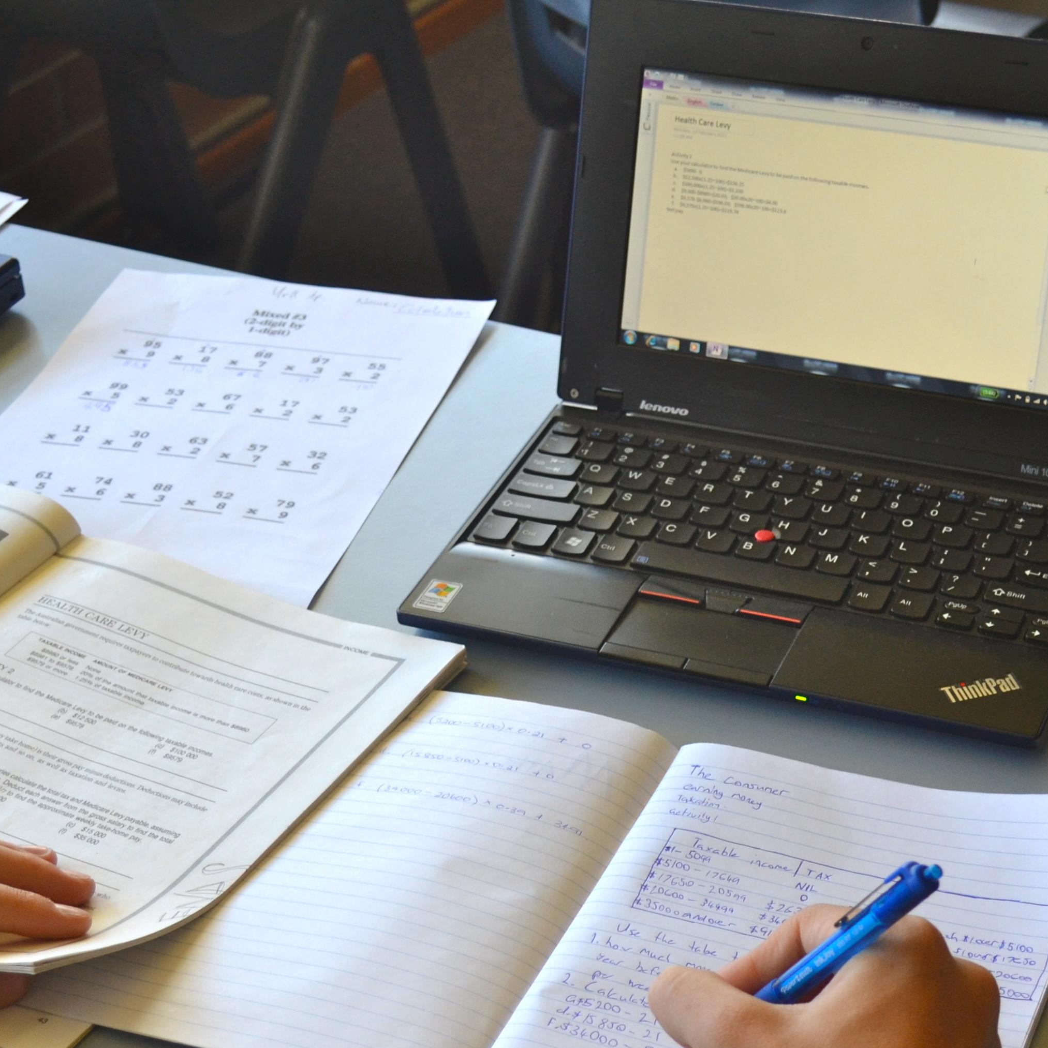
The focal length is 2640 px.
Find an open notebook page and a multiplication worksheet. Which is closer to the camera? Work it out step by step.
Open notebook page: at (394, 904), depth: about 88.5 cm
Multiplication worksheet: at (230, 418), depth: about 113.3 cm
Depths: 88.5 < 113.3
Closer to the camera: open notebook page
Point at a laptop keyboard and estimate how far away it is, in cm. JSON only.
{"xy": [807, 530], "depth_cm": 101.2}
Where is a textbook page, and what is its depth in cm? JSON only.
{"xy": [91, 749], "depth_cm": 95.4}
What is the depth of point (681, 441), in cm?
105.4
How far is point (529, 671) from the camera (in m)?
0.998
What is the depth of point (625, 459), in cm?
105.0
